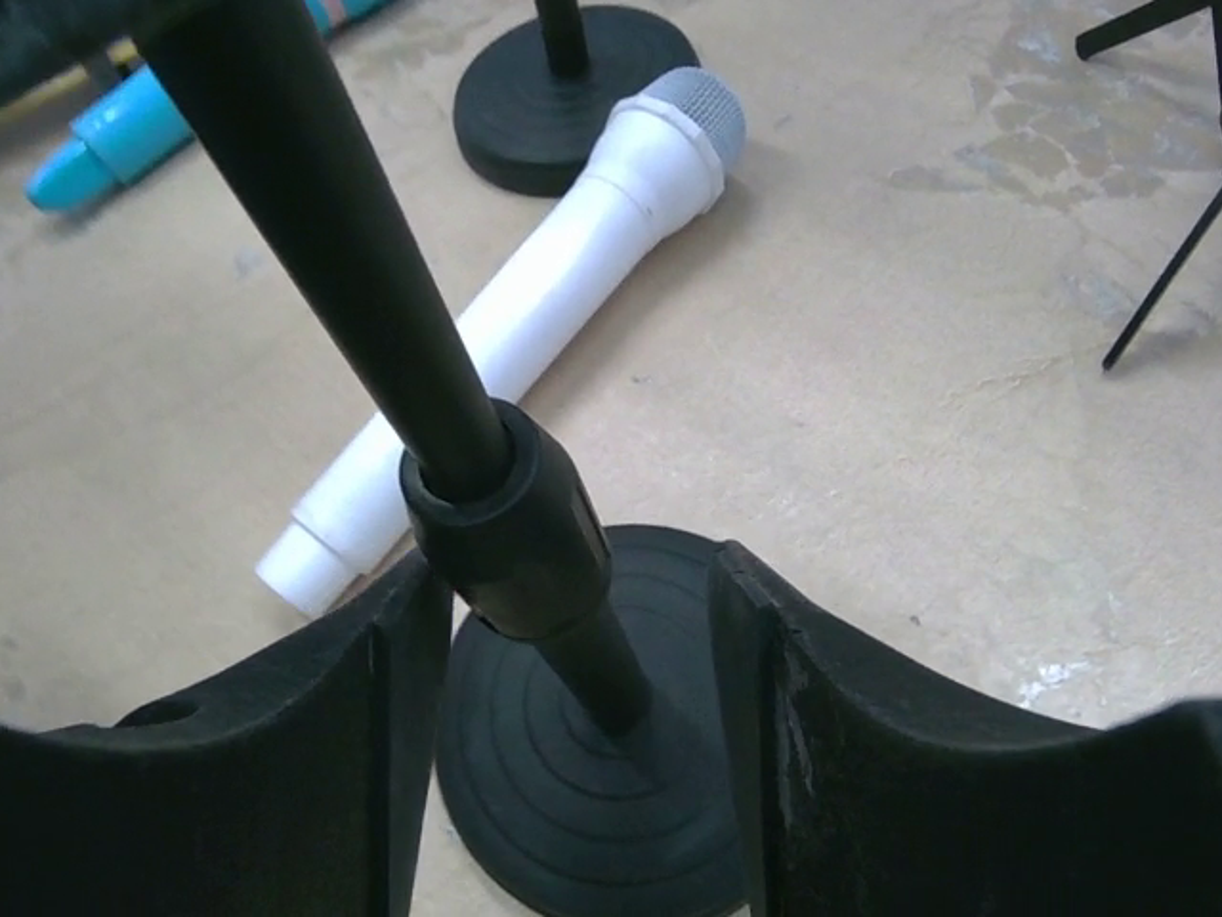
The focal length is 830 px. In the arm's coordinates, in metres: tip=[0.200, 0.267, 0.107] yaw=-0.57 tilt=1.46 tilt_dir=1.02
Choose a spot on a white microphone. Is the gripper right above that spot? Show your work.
White microphone: pixel (665, 153)
Going straight down, the gripper lands at: (579, 556)
Offset right in the picture: about 0.019 m
Offset up in the picture: about 0.175 m
Picture right, in the arm's axes = (cos(yaw), sin(yaw)) = (cos(-0.57), sin(-0.57)) = (0.842, -0.540)
Picture up, in the arm's axes = (-sin(yaw), cos(yaw)) = (0.540, 0.842)
Move = offset right * picture right + offset up * picture up = 0.019 * (0.842, -0.540) + 0.175 * (0.540, 0.842) = (0.110, 0.137) m
New position = tip + move = (0.200, 0.267) + (0.110, 0.137) = (0.310, 0.404) m
Length of the move = sqrt(0.110^2 + 0.137^2) = 0.176 m
Lined up (within 0.02 m)? 0.176 >= 0.02, so no
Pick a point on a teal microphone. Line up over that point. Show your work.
Teal microphone: pixel (130, 132)
Going straight down, the gripper lands at: (579, 556)
Offset right in the picture: about -0.225 m
Offset up in the picture: about 0.270 m
Picture right, in the arm's axes = (cos(yaw), sin(yaw)) = (cos(-0.57), sin(-0.57)) = (0.842, -0.540)
Picture up, in the arm's axes = (-sin(yaw), cos(yaw)) = (0.540, 0.842)
Move = offset right * picture right + offset up * picture up = -0.225 * (0.842, -0.540) + 0.270 * (0.540, 0.842) = (-0.044, 0.349) m
New position = tip + move = (0.200, 0.267) + (-0.044, 0.349) = (0.156, 0.616) m
Length of the move = sqrt((-0.044)^2 + 0.349^2) = 0.352 m
Lined up before the move (within 0.02 m)? 0.352 >= 0.02, so no
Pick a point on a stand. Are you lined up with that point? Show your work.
Stand: pixel (547, 81)
Going straight down, the gripper lands at: (579, 556)
Offset right in the picture: about -0.028 m
Offset up in the picture: about 0.257 m
Picture right, in the arm's axes = (cos(yaw), sin(yaw)) = (cos(-0.57), sin(-0.57)) = (0.842, -0.540)
Picture up, in the arm's axes = (-sin(yaw), cos(yaw)) = (0.540, 0.842)
Move = offset right * picture right + offset up * picture up = -0.028 * (0.842, -0.540) + 0.257 * (0.540, 0.842) = (0.115, 0.232) m
New position = tip + move = (0.200, 0.267) + (0.115, 0.232) = (0.315, 0.499) m
Length of the move = sqrt(0.115^2 + 0.232^2) = 0.259 m
Lined up (within 0.02 m)? 0.259 >= 0.02, so no
